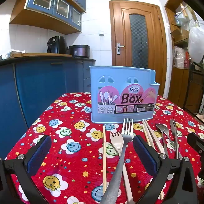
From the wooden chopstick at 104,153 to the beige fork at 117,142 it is 39 mm.
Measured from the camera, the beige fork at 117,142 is 177 mm away.
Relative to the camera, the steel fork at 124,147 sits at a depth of 164 mm.
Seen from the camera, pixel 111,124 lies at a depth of 247 mm.
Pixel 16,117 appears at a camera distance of 369 mm.
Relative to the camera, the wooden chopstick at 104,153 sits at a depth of 151 mm.
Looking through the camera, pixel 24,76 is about 392 mm away.
